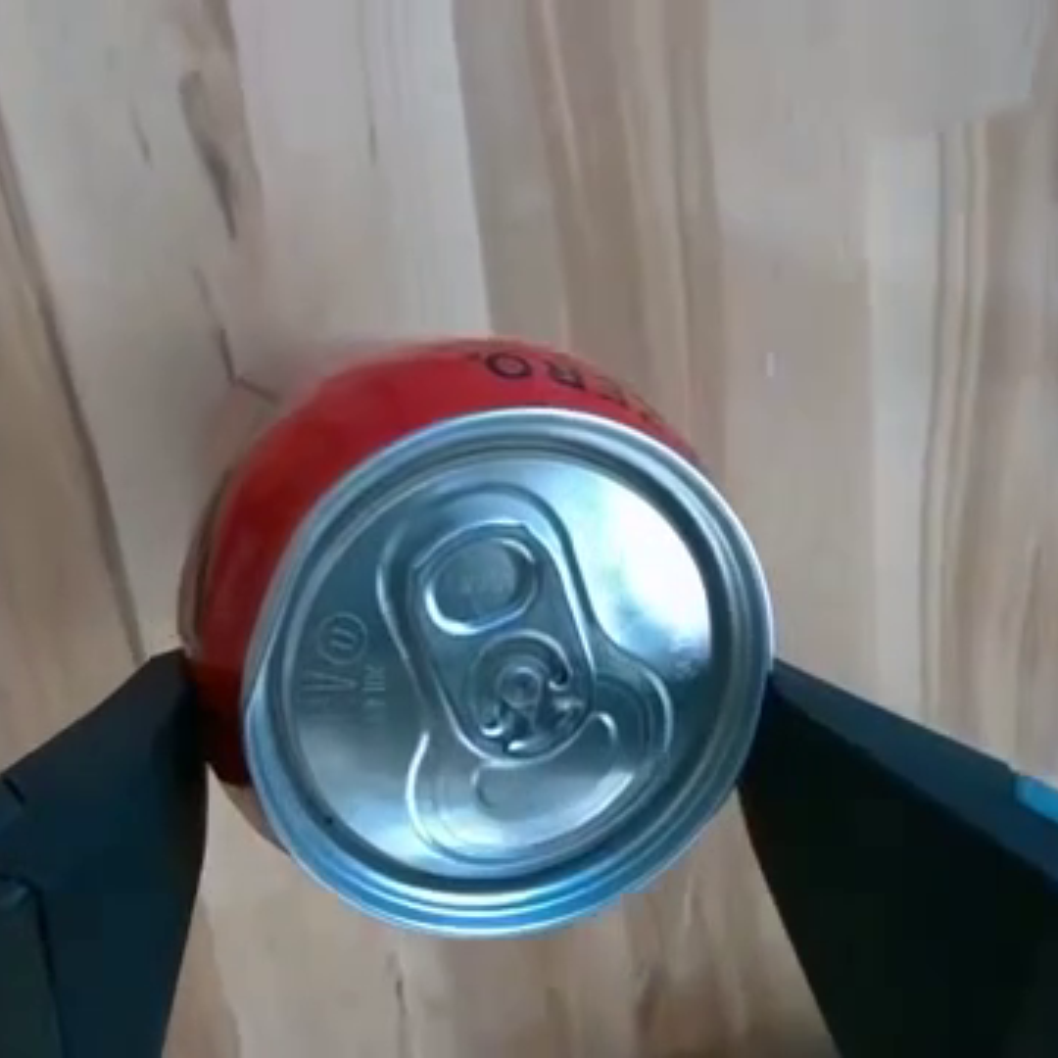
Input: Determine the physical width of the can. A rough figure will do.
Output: 2 in
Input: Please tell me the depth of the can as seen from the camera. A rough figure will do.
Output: 3 in
